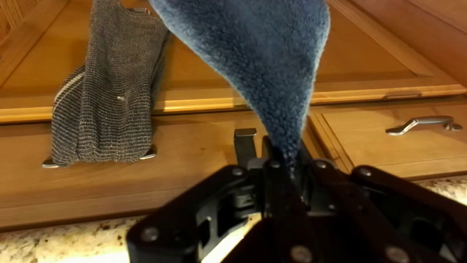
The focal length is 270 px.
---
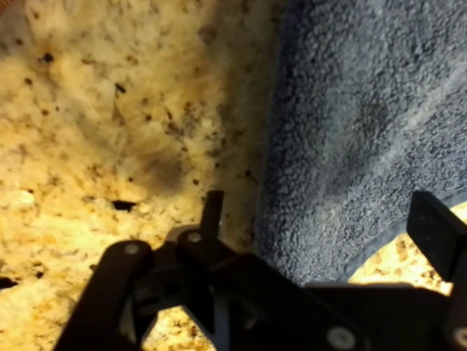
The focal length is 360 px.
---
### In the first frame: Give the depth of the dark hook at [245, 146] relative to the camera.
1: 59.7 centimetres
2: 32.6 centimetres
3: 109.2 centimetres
2

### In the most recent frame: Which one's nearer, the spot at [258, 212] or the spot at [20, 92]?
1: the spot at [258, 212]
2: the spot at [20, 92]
2

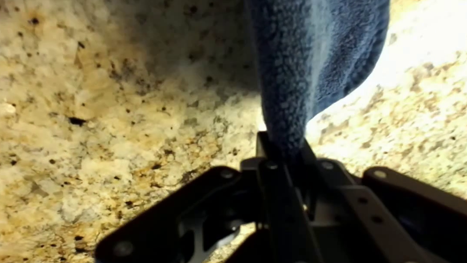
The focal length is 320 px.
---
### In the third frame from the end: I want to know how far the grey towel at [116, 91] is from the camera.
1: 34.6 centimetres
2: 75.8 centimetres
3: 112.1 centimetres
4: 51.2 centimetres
1

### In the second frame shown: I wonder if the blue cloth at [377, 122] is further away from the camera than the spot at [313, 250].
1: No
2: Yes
1

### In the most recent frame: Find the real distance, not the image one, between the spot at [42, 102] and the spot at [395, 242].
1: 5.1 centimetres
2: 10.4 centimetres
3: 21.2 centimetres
3

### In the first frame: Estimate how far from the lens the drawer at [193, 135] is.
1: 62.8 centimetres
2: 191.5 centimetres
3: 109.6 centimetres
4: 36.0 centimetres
4

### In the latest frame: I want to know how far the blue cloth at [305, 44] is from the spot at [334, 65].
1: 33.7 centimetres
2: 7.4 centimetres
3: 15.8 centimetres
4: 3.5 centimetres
2

